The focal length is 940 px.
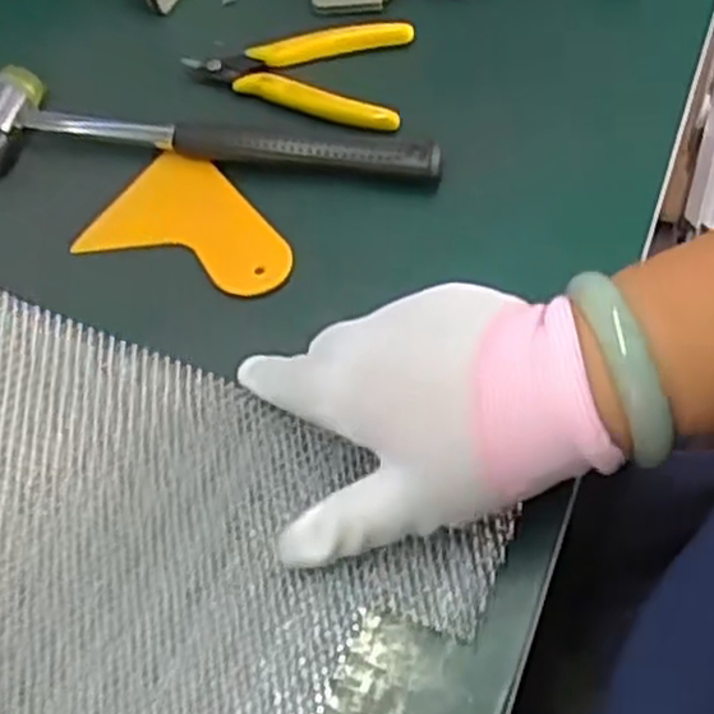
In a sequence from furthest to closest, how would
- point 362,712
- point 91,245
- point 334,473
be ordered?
point 91,245 > point 334,473 > point 362,712

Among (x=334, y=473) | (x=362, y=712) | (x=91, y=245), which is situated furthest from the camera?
(x=91, y=245)

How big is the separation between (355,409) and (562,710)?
145mm

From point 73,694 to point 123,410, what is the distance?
0.365ft

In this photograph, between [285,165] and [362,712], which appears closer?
[362,712]

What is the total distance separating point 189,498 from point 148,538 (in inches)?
0.83

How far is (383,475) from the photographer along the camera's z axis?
33.7cm

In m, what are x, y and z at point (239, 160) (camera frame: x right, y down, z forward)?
(-0.059, -0.099, 0.473)

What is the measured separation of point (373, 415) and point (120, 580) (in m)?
0.116

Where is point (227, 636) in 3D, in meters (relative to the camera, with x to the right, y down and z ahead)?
(-0.046, 0.101, 0.348)

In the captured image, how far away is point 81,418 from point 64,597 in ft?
0.241

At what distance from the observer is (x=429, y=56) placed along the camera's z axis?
0.575m

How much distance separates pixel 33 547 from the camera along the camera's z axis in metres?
0.370

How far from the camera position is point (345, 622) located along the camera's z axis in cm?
34.6

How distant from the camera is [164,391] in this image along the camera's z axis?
0.400 m

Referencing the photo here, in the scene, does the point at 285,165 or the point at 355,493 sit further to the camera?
the point at 285,165

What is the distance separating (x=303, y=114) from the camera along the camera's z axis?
1.626ft

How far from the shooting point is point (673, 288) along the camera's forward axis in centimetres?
32.4

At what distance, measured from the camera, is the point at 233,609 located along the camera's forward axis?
353 mm

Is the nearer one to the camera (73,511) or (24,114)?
(73,511)

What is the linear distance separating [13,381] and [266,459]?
0.366 feet

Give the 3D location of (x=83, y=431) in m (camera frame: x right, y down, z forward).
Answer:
(-0.111, 0.030, 0.394)

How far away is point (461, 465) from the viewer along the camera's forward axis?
0.329 meters
